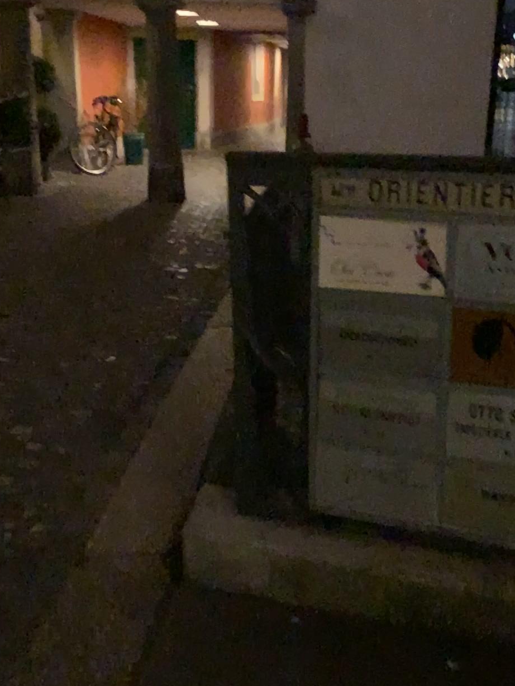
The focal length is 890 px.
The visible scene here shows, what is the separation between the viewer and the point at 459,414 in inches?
84.3

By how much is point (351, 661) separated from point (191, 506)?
29.9 inches

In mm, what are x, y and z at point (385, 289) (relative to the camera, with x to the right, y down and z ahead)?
(309, -132, 2143)

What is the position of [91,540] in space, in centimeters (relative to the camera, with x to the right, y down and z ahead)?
(-52, 62, 283)

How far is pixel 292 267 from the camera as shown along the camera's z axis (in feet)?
9.73

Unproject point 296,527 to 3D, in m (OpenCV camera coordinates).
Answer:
(0.11, 0.51, 2.44)

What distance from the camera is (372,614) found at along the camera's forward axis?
2.25 metres

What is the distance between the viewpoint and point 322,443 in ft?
7.63

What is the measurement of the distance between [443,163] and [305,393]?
2.38 ft

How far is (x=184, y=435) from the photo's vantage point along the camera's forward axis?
3690 mm

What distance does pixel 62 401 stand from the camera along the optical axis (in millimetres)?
4224

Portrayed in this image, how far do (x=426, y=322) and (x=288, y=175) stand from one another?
503mm

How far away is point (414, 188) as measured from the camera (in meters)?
2.05

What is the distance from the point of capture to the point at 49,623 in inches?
94.2

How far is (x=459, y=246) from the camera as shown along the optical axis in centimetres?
204

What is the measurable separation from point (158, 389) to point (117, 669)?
2.31 metres
